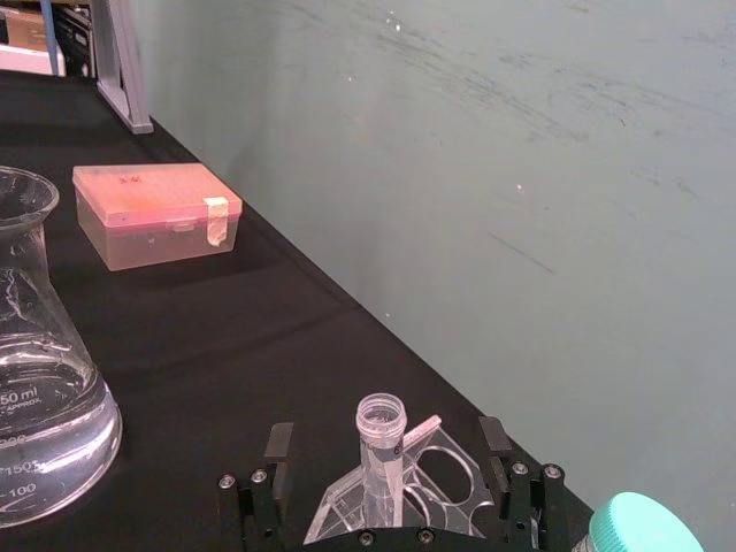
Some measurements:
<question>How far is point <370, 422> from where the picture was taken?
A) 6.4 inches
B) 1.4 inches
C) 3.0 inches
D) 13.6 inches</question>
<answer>A)</answer>
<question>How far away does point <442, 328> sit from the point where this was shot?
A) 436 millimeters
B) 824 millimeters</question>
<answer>B)</answer>
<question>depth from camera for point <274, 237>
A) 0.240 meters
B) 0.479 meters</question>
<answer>B)</answer>
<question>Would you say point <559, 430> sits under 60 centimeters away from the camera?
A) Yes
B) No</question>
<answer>B)</answer>
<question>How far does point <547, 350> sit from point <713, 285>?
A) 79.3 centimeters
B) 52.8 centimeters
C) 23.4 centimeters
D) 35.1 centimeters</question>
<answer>C)</answer>
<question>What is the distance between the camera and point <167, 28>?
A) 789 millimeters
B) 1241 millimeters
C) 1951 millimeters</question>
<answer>B)</answer>
